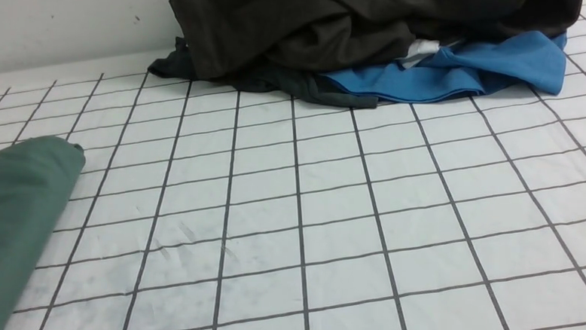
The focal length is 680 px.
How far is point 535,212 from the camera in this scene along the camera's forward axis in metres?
0.418

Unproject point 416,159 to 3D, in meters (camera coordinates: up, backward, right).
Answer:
(0.004, -0.498, 0.091)

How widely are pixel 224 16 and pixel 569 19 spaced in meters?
0.311

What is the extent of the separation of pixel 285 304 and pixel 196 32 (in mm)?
347

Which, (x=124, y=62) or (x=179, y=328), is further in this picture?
(x=124, y=62)

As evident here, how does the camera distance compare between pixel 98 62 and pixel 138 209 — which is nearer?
pixel 138 209

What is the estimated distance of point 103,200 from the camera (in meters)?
0.518

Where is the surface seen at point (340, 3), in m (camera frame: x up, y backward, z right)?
(0.140, -0.606, 0.041)

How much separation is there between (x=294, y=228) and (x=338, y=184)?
5.7 cm

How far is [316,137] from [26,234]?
8.90 inches

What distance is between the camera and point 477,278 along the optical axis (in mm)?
375

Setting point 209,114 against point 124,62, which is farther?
point 124,62

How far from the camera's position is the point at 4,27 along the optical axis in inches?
32.41

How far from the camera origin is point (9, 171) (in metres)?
0.483

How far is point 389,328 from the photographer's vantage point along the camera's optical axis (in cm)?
35.3

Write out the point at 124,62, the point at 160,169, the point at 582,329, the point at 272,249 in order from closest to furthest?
the point at 582,329
the point at 272,249
the point at 160,169
the point at 124,62

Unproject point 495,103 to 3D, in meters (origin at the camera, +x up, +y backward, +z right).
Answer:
(0.051, -0.556, 0.166)

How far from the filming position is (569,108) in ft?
1.739

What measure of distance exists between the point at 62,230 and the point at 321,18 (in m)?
0.279

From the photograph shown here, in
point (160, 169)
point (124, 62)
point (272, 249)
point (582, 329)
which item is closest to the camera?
point (582, 329)

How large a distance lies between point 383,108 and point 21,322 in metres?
0.324

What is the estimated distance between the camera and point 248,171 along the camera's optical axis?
0.520 meters

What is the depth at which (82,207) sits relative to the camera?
1.691 feet
